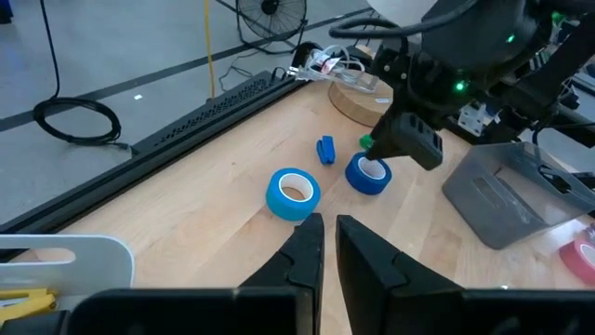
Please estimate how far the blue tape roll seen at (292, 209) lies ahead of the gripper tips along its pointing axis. ~8.1 inches
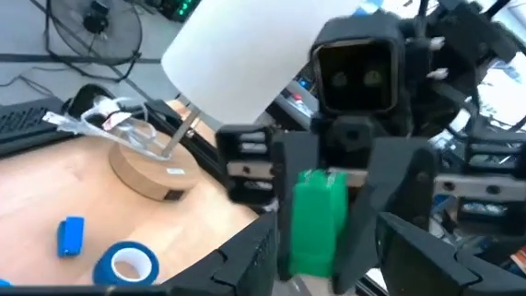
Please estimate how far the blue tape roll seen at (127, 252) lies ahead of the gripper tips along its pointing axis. ~7.3 inches
